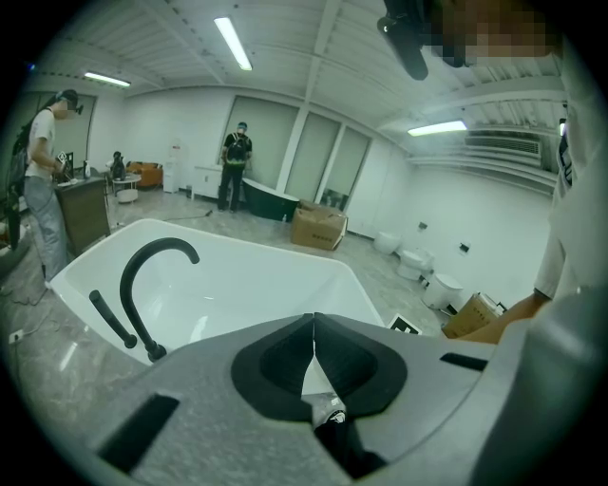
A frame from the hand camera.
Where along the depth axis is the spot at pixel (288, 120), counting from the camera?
2.70 m

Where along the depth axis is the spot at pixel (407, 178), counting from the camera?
3.45 m

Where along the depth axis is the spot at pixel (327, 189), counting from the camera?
3.53 m

